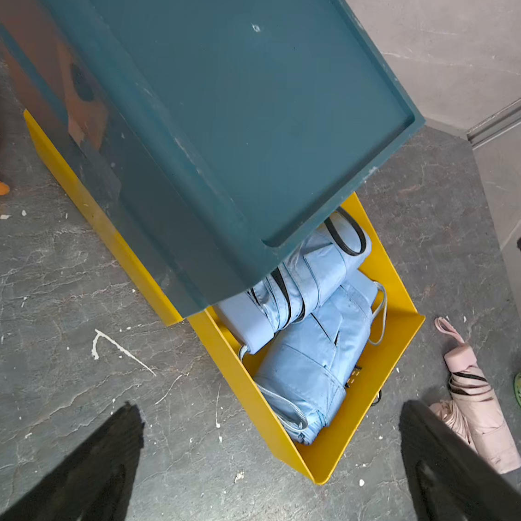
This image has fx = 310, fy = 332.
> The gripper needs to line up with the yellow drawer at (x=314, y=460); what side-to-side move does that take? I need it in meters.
Right: 0.032 meters
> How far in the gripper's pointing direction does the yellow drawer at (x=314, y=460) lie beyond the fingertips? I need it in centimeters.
7.7 centimeters
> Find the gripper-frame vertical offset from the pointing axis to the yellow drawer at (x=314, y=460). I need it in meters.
Down: 0.148 meters
